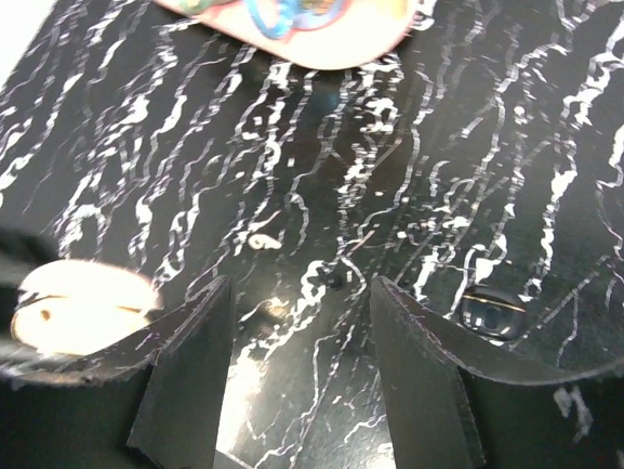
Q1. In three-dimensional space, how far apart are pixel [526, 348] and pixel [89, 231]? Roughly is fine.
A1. 48 cm

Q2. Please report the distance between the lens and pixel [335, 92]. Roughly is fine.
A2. 47 cm

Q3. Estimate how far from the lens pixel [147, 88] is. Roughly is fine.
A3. 53 cm

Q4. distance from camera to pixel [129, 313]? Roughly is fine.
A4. 19 cm

